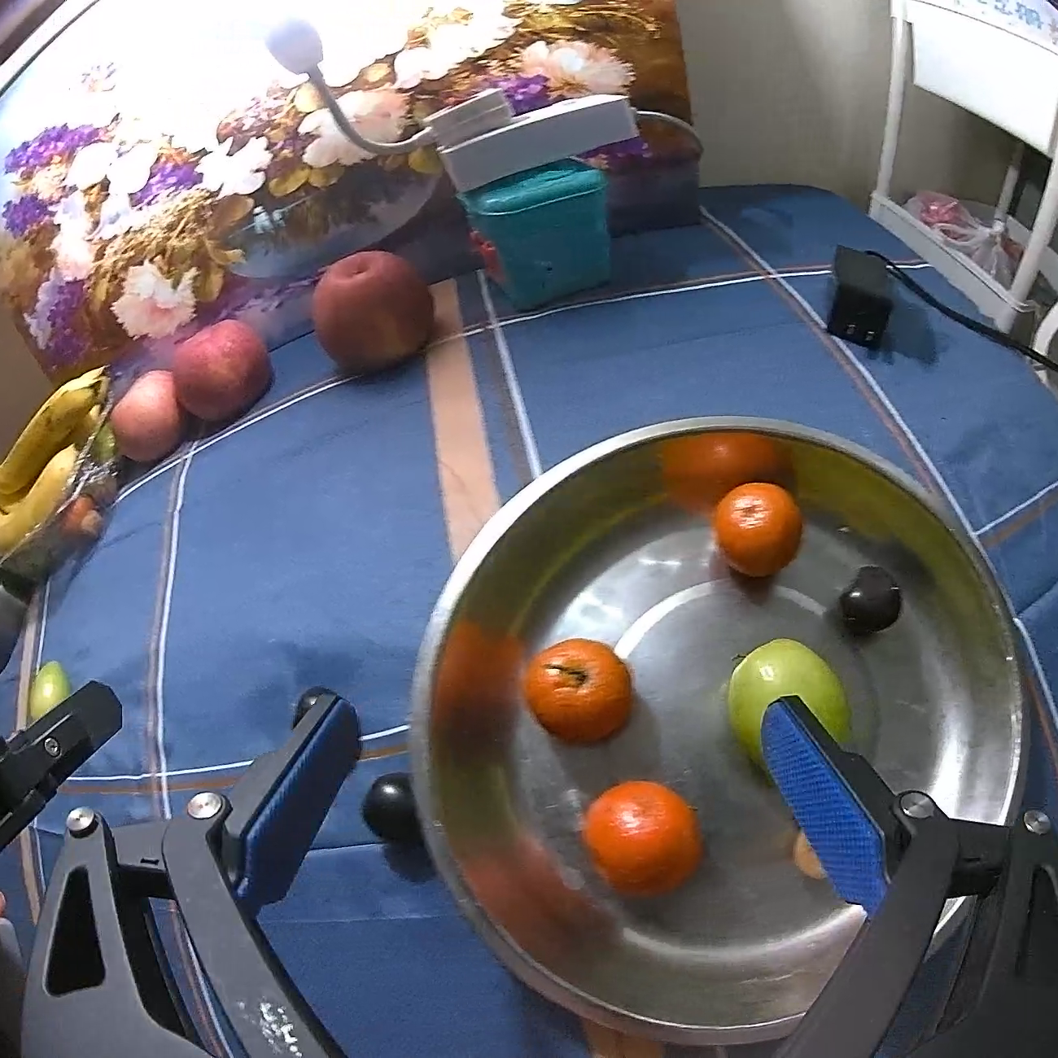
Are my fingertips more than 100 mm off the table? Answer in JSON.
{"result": false}

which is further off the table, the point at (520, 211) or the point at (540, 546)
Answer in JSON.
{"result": "point at (520, 211)"}

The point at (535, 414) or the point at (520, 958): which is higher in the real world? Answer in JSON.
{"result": "point at (520, 958)"}

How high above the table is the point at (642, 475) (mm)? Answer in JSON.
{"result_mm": 19}

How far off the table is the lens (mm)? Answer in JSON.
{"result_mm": 189}

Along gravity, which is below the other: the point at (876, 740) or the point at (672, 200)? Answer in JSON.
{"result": "point at (876, 740)"}

